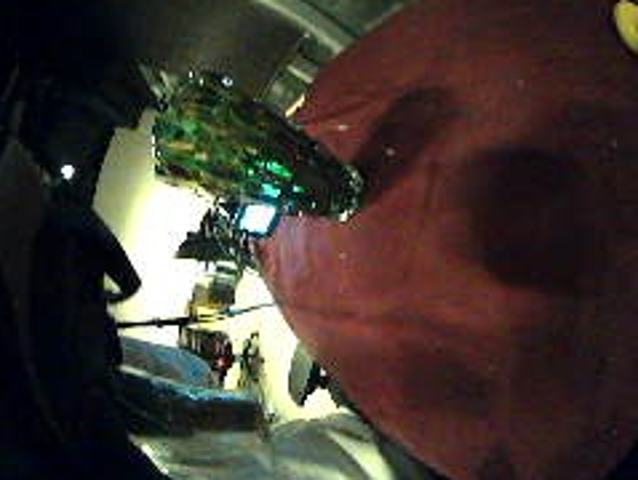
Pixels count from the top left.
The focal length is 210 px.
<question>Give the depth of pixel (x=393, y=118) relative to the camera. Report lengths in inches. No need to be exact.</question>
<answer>10 in.</answer>
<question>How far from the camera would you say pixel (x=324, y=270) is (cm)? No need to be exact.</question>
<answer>30 cm.</answer>
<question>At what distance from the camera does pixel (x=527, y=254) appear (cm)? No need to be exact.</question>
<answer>10 cm.</answer>
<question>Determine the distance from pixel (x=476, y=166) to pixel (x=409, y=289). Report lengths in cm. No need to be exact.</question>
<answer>13 cm.</answer>
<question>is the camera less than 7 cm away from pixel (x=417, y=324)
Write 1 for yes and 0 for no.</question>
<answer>0</answer>
